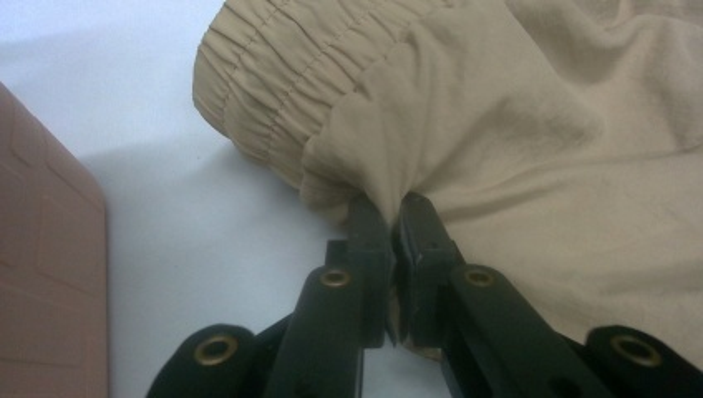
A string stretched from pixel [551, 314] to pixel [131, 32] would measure 21.7 cm.
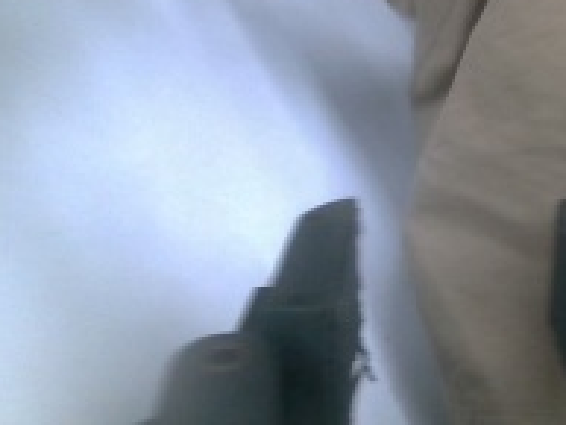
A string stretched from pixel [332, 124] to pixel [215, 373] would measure 10.8 cm.
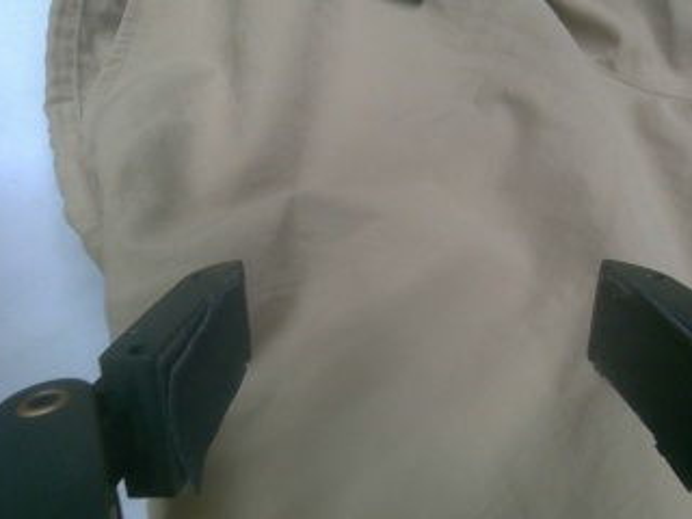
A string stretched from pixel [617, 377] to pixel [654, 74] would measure 22.4 cm.
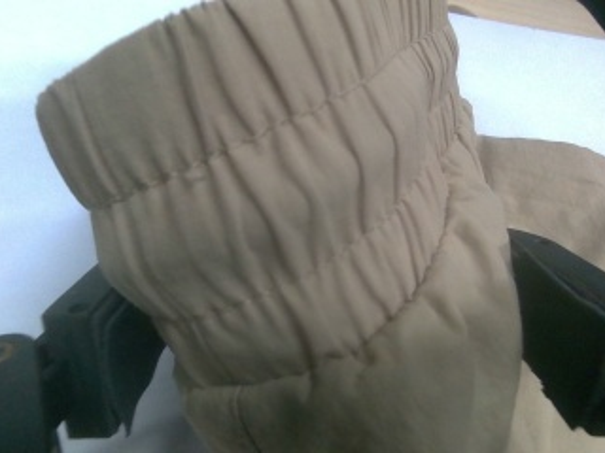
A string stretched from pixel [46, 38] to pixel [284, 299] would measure 16.3 cm.
